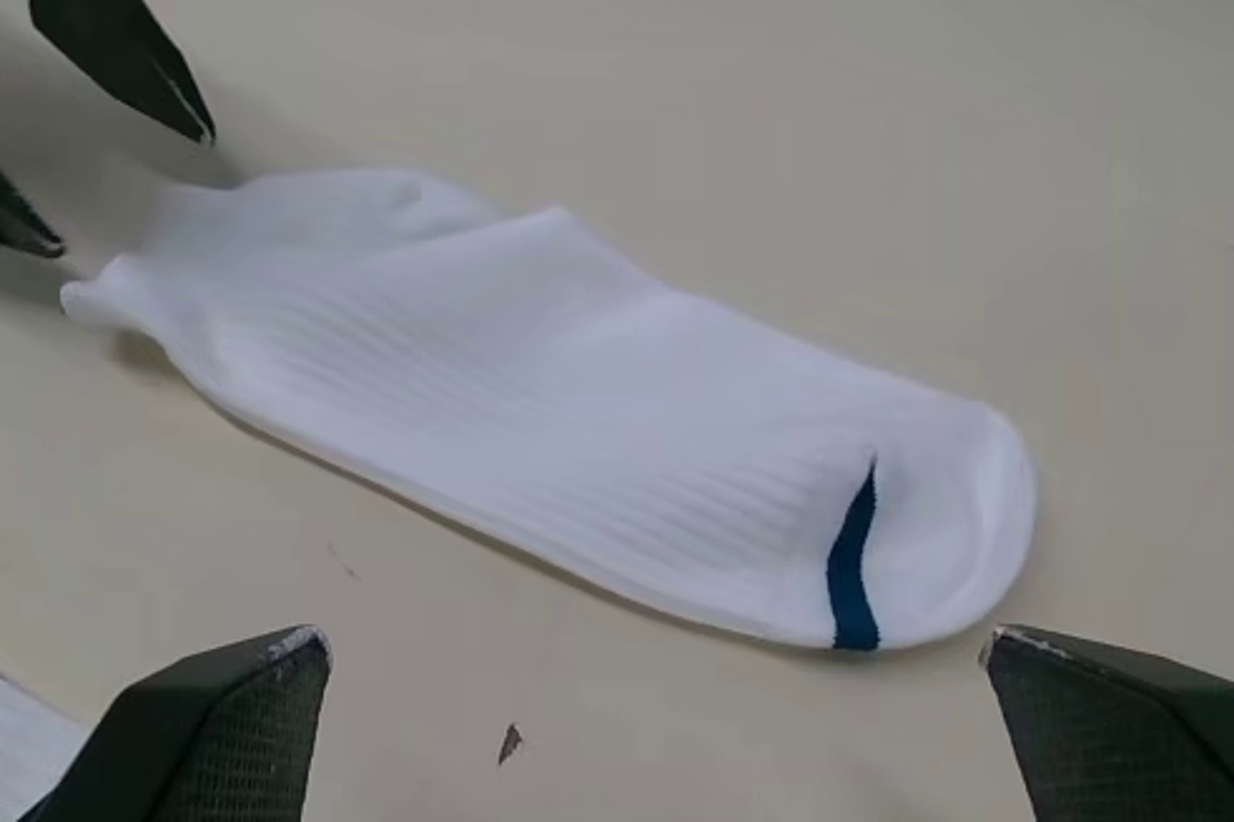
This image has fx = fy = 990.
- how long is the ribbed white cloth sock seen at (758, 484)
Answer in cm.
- 22.1 cm
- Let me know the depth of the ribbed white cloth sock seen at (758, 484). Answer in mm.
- 208 mm
